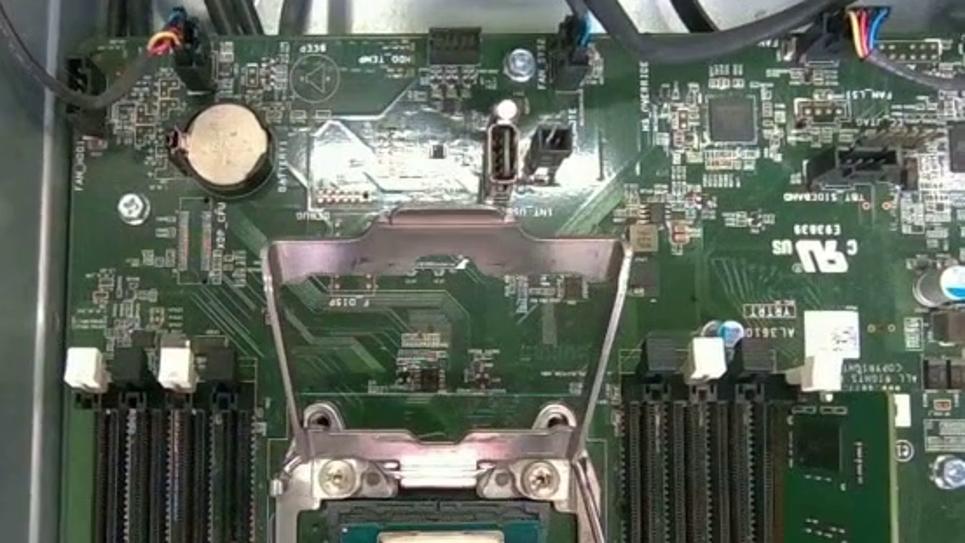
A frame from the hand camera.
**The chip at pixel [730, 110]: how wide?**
1.1 cm

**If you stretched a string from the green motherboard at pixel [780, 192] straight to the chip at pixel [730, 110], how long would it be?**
2.4 cm

